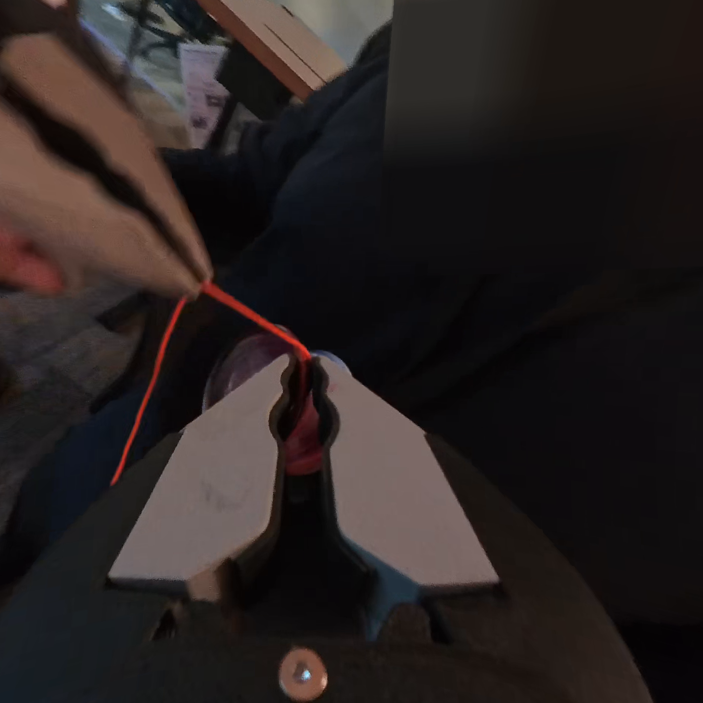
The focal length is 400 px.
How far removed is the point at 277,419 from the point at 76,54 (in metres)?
0.15

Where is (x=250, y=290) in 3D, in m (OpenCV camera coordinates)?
(-0.071, -0.040, 0.277)

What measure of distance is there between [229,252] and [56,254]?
299 millimetres

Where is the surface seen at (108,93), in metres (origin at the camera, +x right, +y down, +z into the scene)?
(-0.085, -0.088, 0.141)

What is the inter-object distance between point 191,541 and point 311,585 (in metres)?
0.17

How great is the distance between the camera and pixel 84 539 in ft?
0.20

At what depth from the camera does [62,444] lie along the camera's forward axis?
0.47 m

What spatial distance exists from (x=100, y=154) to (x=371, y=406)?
117 mm

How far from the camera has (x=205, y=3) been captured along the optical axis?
893 mm

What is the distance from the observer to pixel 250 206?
0.39 m

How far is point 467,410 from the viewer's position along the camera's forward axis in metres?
0.20

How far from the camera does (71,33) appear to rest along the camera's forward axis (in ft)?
0.48

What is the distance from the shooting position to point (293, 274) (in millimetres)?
262

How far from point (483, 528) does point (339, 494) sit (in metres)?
0.03

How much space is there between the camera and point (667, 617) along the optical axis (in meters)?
0.17

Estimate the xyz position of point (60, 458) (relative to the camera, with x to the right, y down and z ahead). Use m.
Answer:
(-0.368, 0.135, 0.454)

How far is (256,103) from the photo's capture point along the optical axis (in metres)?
1.01
